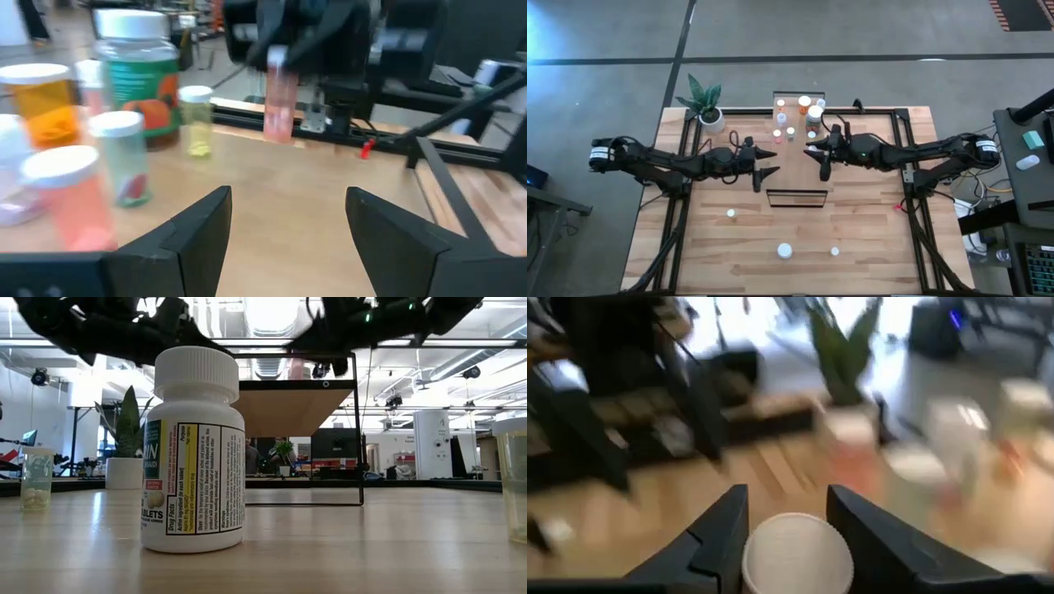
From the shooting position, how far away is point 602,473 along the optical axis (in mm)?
190

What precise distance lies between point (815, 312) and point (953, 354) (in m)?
3.534

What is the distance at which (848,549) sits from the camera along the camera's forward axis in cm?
8.8

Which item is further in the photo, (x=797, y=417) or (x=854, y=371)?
(x=797, y=417)

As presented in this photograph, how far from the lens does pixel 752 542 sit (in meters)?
0.088

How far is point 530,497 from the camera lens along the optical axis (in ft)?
1.705

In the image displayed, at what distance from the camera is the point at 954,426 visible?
224 mm

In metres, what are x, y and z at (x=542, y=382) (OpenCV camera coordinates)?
(-0.142, -0.036, 0.195)

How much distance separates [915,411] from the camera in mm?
2614

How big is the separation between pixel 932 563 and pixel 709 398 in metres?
0.188

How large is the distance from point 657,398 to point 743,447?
1.248 feet

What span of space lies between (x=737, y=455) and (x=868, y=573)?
53.1 cm

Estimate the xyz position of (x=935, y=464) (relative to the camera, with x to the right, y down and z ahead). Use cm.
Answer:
(7.2, 1.0, 18.8)

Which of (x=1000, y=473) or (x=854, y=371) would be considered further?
(x=854, y=371)

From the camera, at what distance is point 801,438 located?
639 millimetres

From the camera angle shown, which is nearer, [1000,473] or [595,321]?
[595,321]

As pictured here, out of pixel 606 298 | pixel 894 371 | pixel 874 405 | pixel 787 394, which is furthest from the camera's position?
pixel 894 371

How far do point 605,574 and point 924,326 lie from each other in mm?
3700

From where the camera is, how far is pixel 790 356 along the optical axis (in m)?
3.514

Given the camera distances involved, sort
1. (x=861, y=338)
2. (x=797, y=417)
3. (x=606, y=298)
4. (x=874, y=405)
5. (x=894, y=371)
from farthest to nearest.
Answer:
1. (x=894, y=371)
2. (x=797, y=417)
3. (x=874, y=405)
4. (x=861, y=338)
5. (x=606, y=298)

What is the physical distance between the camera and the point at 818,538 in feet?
0.294

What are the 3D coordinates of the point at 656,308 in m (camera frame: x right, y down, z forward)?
(-0.086, -0.089, 0.227)

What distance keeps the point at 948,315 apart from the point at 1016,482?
3.559 metres
